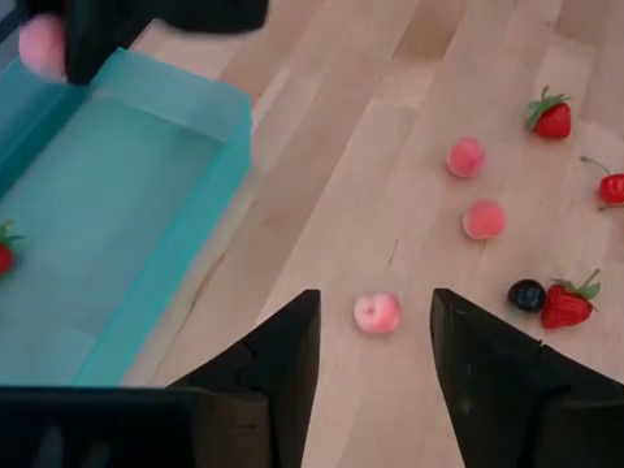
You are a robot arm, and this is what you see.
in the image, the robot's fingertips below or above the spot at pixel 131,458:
above
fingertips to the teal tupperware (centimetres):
33
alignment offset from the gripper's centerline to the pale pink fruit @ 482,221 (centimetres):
right 10, then down 4
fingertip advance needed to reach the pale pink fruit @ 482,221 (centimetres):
22
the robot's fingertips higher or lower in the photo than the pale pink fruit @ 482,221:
lower
